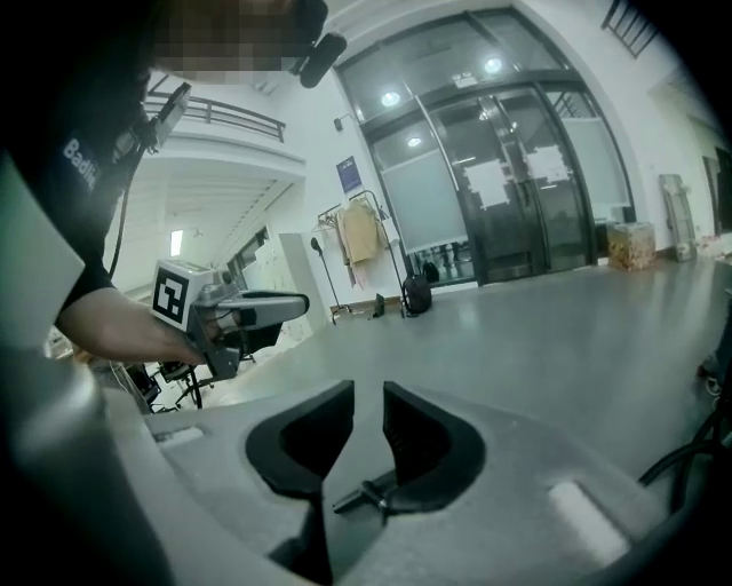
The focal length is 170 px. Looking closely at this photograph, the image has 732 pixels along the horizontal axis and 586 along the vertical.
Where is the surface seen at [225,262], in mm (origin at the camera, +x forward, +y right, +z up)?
(4711, -4714, 1047)

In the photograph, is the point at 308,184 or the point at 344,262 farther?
the point at 308,184

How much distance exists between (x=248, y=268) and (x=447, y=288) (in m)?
4.73

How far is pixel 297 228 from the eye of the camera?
9.203 feet

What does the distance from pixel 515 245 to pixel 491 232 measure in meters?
0.34

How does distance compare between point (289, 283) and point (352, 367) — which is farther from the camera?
point (289, 283)

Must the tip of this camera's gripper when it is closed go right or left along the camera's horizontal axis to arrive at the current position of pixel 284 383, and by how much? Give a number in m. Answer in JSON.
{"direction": "left", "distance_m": 0.714}

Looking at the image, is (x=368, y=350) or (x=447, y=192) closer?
(x=368, y=350)

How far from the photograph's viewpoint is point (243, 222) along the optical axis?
3438mm

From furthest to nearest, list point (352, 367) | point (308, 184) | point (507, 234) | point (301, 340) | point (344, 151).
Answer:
point (301, 340) > point (308, 184) > point (344, 151) > point (507, 234) > point (352, 367)

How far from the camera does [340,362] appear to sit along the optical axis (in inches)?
55.24

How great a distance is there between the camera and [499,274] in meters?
1.88

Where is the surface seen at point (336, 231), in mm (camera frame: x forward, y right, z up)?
(2158, -411, 817)

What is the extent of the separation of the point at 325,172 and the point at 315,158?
1.126 feet

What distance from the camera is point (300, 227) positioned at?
2.78 metres

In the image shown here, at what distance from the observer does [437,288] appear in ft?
7.61

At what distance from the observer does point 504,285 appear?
69.78 inches

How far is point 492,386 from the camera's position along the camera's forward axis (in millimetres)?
667

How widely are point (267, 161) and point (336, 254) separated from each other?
168.7cm

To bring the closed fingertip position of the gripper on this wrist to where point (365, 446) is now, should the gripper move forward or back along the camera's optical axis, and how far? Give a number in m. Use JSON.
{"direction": "forward", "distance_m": 0.485}

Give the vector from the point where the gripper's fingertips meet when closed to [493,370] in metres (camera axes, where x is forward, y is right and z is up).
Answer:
(0.652, 0.676, -0.353)

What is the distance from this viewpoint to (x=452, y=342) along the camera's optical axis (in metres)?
1.15

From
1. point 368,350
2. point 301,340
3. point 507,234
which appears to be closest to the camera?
point 368,350

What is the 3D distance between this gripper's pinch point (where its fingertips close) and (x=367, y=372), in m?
1.15

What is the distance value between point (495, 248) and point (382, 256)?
145.3cm

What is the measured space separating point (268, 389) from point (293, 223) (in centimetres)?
265.5

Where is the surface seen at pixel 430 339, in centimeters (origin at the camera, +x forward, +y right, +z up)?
(130.3, 49.5, -35.9)
